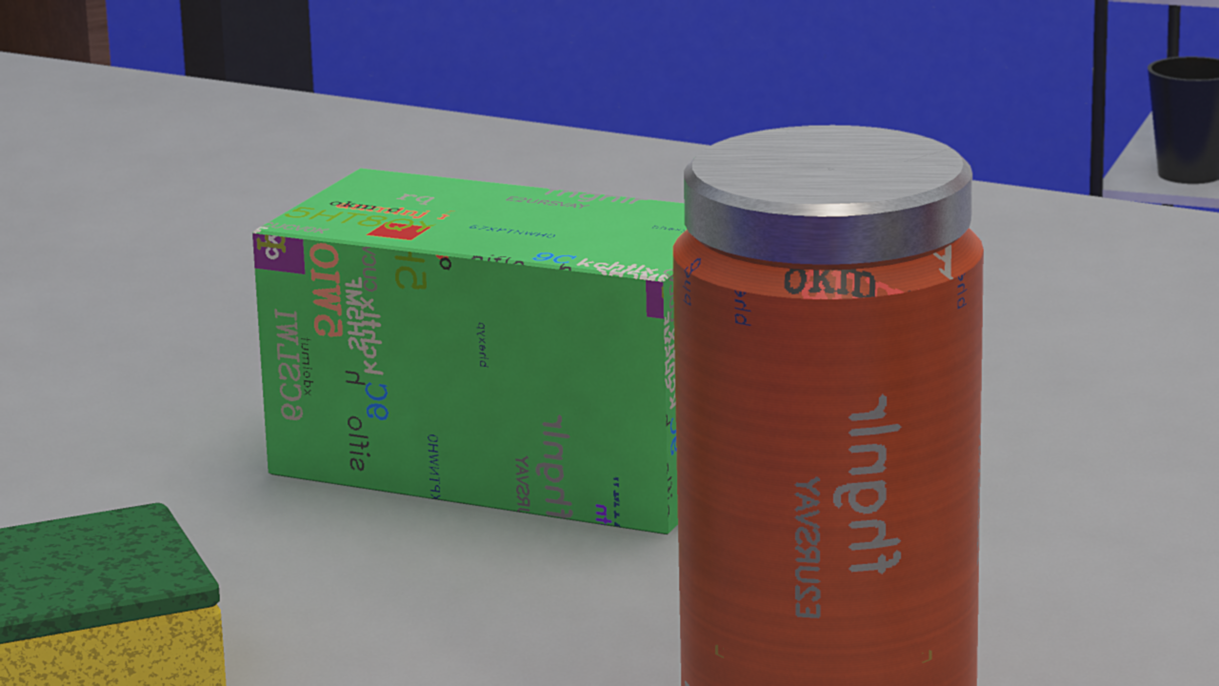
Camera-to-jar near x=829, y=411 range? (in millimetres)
711 mm.

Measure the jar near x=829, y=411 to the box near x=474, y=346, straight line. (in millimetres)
226 mm.

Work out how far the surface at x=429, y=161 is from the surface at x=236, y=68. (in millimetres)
1224 mm.

